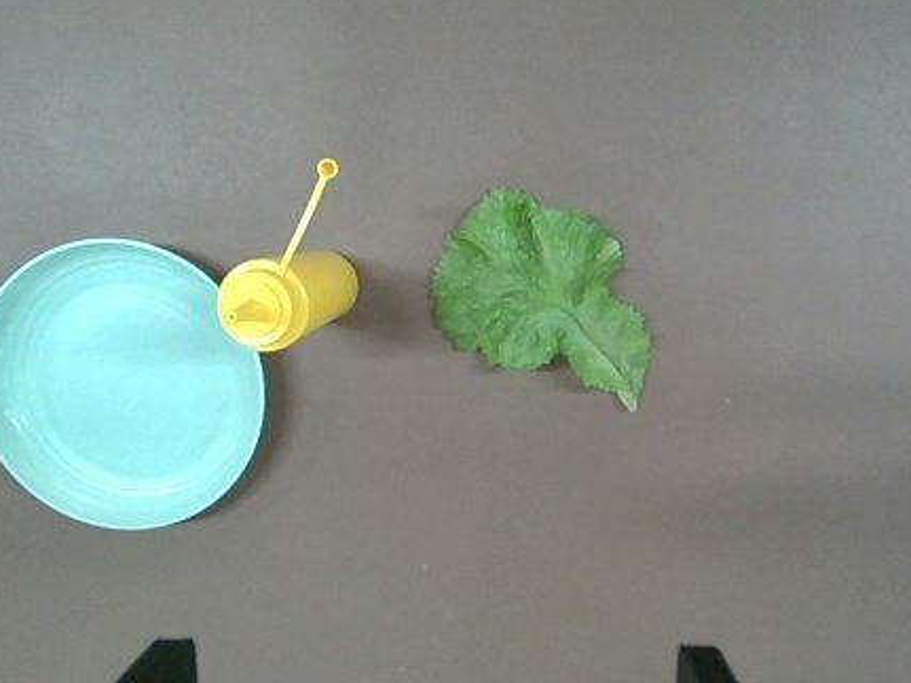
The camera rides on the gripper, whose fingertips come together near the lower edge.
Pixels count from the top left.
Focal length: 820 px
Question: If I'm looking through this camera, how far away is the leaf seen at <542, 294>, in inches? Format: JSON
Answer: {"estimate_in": 21.5}

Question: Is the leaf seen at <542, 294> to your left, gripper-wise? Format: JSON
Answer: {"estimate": false}

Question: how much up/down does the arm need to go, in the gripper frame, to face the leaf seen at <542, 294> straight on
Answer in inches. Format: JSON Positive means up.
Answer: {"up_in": 2.4}

